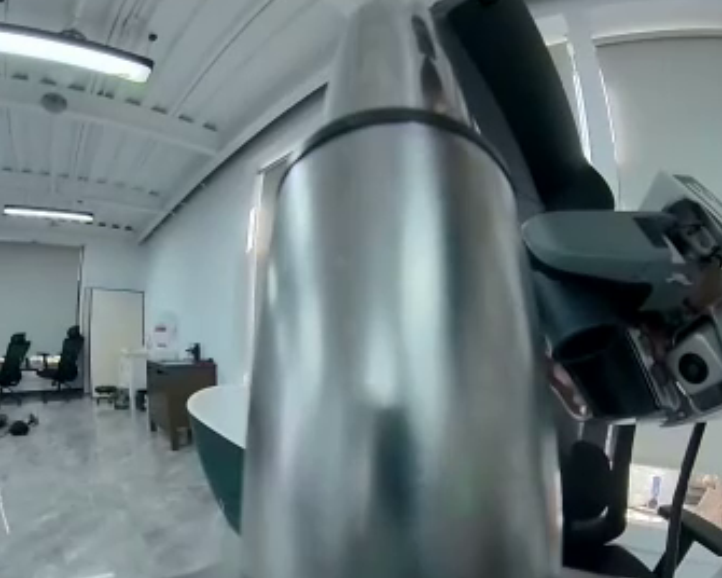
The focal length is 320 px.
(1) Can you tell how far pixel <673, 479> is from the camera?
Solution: 2.6 ft, roughly.
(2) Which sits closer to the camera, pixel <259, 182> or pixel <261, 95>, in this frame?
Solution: pixel <261, 95>
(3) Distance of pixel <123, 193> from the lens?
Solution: 13.7 ft from the camera.
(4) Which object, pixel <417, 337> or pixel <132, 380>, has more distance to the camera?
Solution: pixel <132, 380>
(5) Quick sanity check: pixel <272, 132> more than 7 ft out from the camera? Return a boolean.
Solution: true
